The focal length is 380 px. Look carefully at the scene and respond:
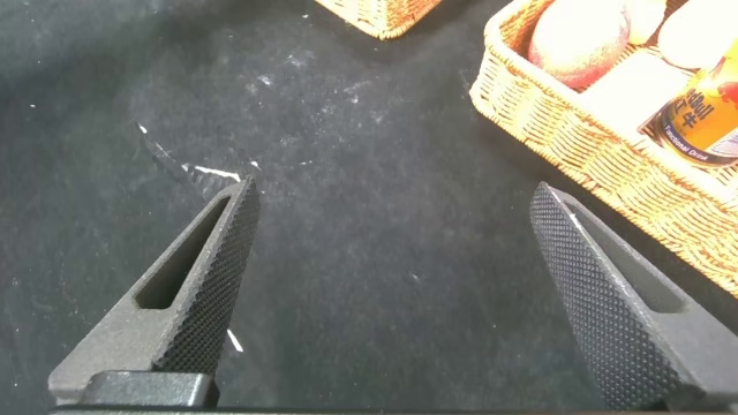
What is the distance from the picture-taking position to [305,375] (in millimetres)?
250

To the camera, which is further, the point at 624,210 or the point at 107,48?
the point at 107,48

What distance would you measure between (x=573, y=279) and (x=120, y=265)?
1.034 feet

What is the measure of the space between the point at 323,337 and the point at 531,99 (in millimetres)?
225

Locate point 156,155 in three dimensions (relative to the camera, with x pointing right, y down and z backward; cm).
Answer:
(-18.9, -5.1, -33.3)

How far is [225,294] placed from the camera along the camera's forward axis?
9.8 centimetres

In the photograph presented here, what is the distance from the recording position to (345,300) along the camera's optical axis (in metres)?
0.268

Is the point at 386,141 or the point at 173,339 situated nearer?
the point at 173,339

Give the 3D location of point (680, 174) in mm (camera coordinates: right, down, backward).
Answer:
(183, -21, -216)

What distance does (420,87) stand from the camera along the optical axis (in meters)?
0.339

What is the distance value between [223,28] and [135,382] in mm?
413

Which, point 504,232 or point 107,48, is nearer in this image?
point 504,232

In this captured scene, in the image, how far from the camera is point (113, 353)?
0.227 ft

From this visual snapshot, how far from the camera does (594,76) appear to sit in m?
0.286

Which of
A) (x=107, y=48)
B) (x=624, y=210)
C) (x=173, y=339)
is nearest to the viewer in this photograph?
(x=173, y=339)

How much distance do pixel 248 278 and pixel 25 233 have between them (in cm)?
19.9

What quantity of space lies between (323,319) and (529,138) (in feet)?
0.697

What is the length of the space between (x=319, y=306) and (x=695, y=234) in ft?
0.829

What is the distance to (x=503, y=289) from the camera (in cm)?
26.2

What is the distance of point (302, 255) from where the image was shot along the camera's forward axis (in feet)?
0.934

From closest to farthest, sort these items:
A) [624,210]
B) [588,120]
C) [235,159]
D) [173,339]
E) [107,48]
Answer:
[173,339] → [588,120] → [624,210] → [235,159] → [107,48]

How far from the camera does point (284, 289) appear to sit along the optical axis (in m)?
0.275

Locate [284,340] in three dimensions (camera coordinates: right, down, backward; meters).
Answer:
(-0.057, 0.090, -0.260)
